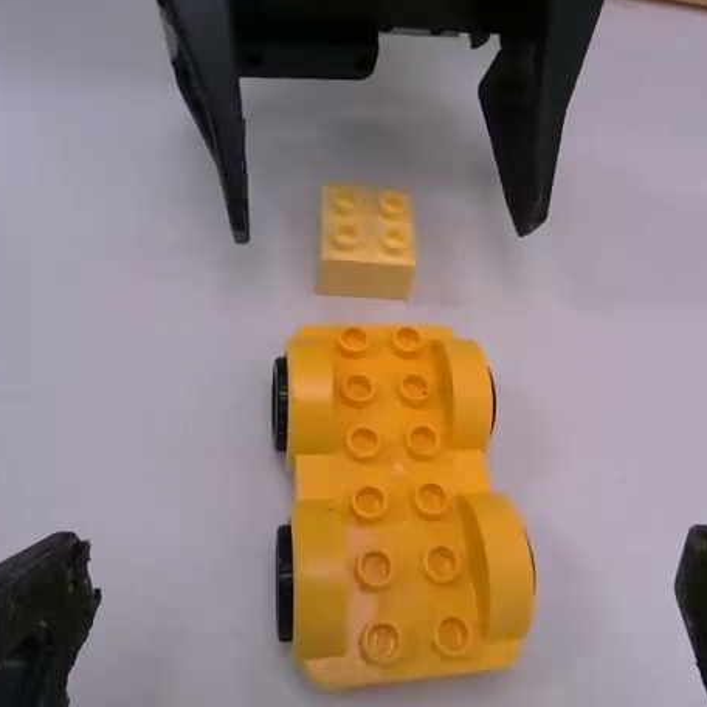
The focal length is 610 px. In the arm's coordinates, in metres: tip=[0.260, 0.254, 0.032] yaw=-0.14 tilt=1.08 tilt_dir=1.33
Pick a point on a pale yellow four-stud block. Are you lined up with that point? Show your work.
Pale yellow four-stud block: pixel (365, 248)
Spot straight below the gripper: (347, 623)
Offset right in the image ~ 0.004 m
Offset up in the image ~ 0.117 m
Image right, in the arm's axes = (cos(yaw), sin(yaw)) = (cos(-0.14), sin(-0.14)) = (0.990, -0.140)
Image up, in the arm's axes = (-sin(yaw), cos(yaw)) = (0.140, 0.990)
Move = offset right * image right + offset up * image up = 0.004 * (0.990, -0.140) + 0.117 * (0.140, 0.990) = (0.020, 0.115) m
Goal = tip + move = (0.260, 0.254) + (0.020, 0.115) = (0.280, 0.369) m
Distance to move = sqrt(0.020**2 + 0.115**2) = 0.117 m
Lined up (within 0.02 m)? 0.117 >= 0.02, so no
